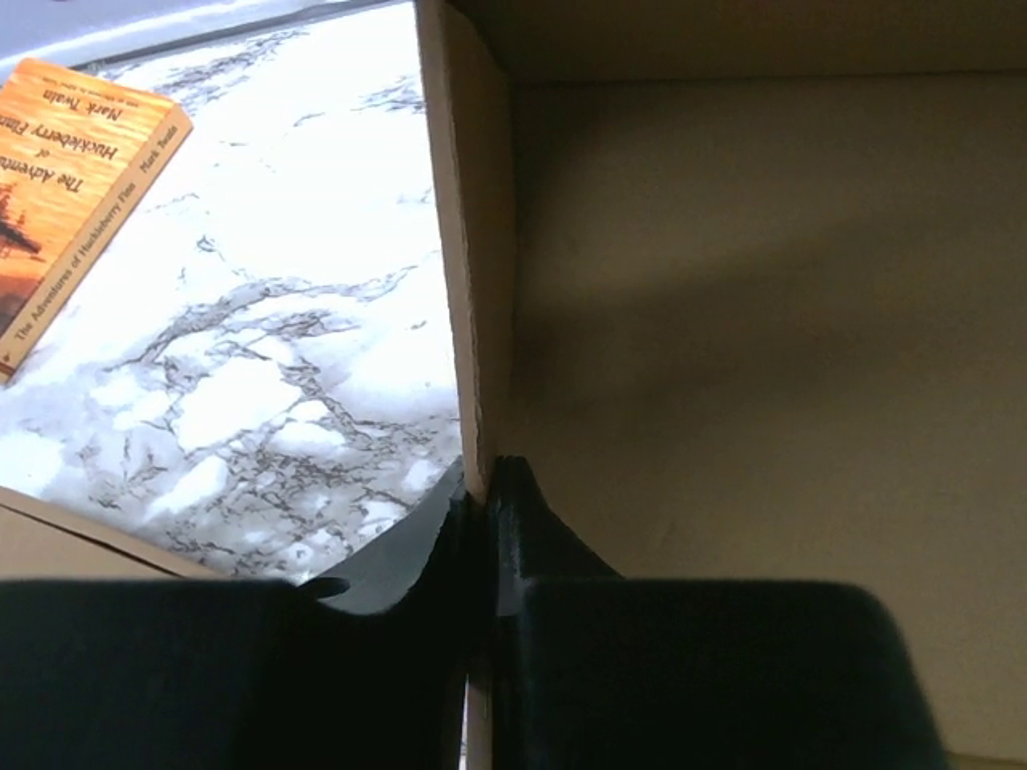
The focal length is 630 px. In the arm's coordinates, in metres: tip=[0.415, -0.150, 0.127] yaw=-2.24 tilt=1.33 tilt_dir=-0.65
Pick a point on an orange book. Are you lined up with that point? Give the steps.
Orange book: at (87, 143)
Where the gripper would land if lowered straight down: (489, 471)
Gap right in the image ~ -0.234 m
Gap up in the image ~ 0.224 m
Image right, in the arm's axes = (cos(yaw), sin(yaw)) = (cos(-2.24), sin(-2.24)) = (-0.620, -0.784)
Image up, in the arm's axes = (-sin(yaw), cos(yaw)) = (0.784, -0.620)
Move = gap right * image right + gap up * image up = -0.234 * (-0.620, -0.784) + 0.224 * (0.784, -0.620) = (0.321, 0.045) m
Goal = tip + move = (0.415, -0.150) + (0.321, 0.045) = (0.736, -0.105) m
Length of the move = sqrt(0.321**2 + 0.045**2) = 0.324 m
Lined up (within 0.02 m)? 0.324 >= 0.02, so no
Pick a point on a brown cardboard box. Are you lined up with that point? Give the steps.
Brown cardboard box: at (732, 220)
Where the gripper would land if lowered straight down: (489, 471)
Gap right in the image ~ 0.068 m
Gap up in the image ~ 0.073 m
Image right, in the arm's axes = (cos(yaw), sin(yaw)) = (cos(-2.24), sin(-2.24)) = (-0.620, -0.784)
Image up, in the arm's axes = (-sin(yaw), cos(yaw)) = (0.784, -0.620)
Move = gap right * image right + gap up * image up = 0.068 * (-0.620, -0.784) + 0.073 * (0.784, -0.620) = (0.015, -0.099) m
Goal = tip + move = (0.415, -0.150) + (0.015, -0.099) = (0.430, -0.249) m
Length of the move = sqrt(0.015**2 + (-0.099)**2) = 0.100 m
Lined up (within 0.02 m)? 0.100 >= 0.02, so no
